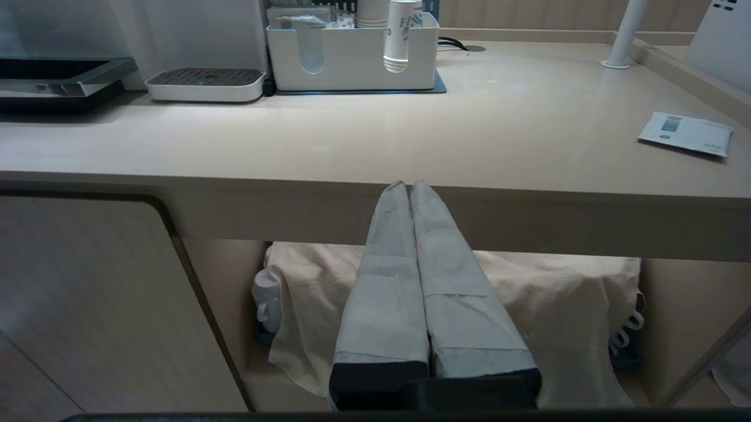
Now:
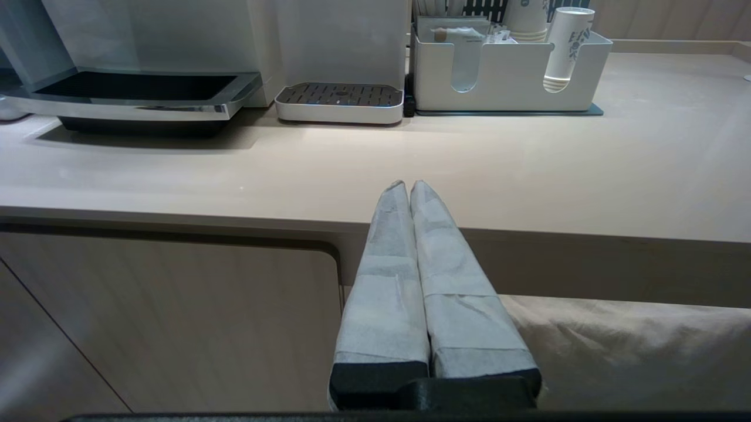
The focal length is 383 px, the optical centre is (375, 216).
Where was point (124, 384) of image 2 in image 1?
[26, 339]
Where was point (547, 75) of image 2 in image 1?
[387, 56]
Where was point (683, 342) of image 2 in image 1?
[529, 299]
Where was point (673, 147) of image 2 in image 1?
[484, 118]
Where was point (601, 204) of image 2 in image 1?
[379, 160]
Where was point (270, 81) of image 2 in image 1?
[148, 67]
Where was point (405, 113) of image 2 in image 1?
[264, 93]
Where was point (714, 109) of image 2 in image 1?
[549, 88]
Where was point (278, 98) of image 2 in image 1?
[149, 81]
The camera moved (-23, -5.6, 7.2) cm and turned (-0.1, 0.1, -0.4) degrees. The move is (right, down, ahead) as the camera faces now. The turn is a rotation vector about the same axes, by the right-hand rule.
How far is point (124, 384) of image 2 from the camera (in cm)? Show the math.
In image 1: (26, 339)
Lens distortion: small
Without the rotation = (26, 339) rotated by (0.1, -0.1, 0.4) degrees = (24, 336)
Disparity in x = 24 - 124 = -100 px
Pixels from centre = 24 - 375 = -351 px
Depth = (focal length × move right - pixels from centre × move ahead) / disparity = (383 × (-23) - (-351) × 7.2) / (-100) = (-8809 - (-2527.2)) / (-100) = -6281.8 / (-100) = 62.8 cm
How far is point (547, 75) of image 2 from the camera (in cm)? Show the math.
In image 1: (387, 56)
Lens distortion: small
Without the rotation = (387, 56) rotated by (0.1, -0.1, 0.4) degrees = (387, 55)
Disparity in x = 387 - 547 = -160 px
Pixels from centre = 387 - 375 = 12 px
Depth = (focal length × move right - pixels from centre × move ahead) / disparity = (383 × (-23) - 12 × 7.2) / (-160) = (-8809 - 86.4) / (-160) = -8895.4 / (-160) = 55.6 cm
